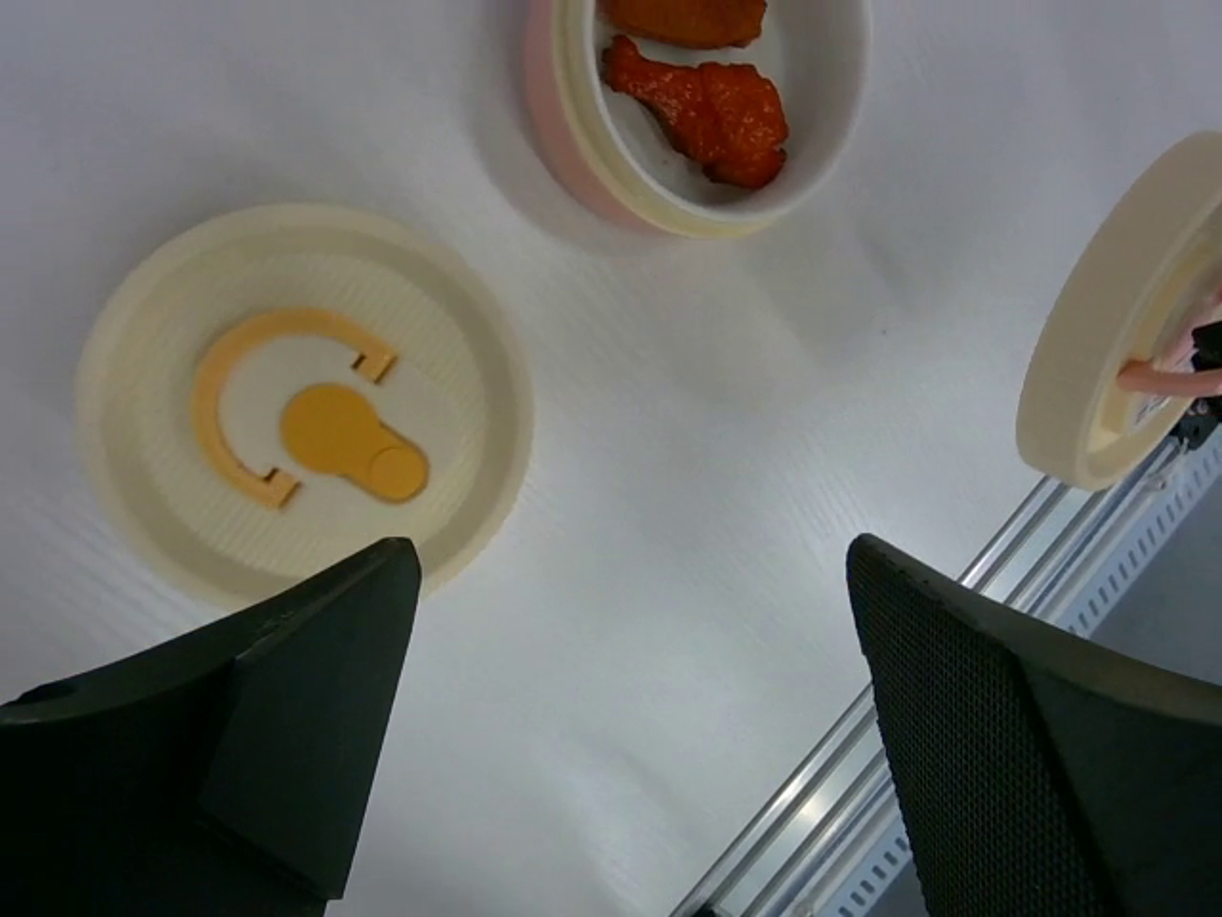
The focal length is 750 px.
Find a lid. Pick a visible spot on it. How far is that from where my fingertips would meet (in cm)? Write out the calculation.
Where the fingertips would meet: pixel (625, 556), depth ≈ 14.9 cm
Lid: pixel (302, 386), depth ≈ 19.7 cm
Forward = object depth - fingertip depth = 19.7 - 14.9 = 4.8 cm
Right of the fingertips ≈ -8.5 cm
Down from the fingertips ≈ -3.8 cm
Distance = √(forward² + right² + down²) = √(4.8² + (-8.5)² + (-3.8)²) = 10.5 cm
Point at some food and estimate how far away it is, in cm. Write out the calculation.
Location: (718, 113)
Edge pixels: (669, 138), (730, 65)
Size in the image = √((730 - 669)² + (138 - 65)²) = 95 px
Actual size ≈ 3.2 cm
Distance = focal length × actual size / size in the image = 750 × 3.2 / 95 = 25.3 cm
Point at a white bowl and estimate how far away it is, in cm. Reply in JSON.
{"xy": [608, 151], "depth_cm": 23.1}
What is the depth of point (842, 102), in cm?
25.9
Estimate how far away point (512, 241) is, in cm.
27.5
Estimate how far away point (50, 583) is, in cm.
23.7
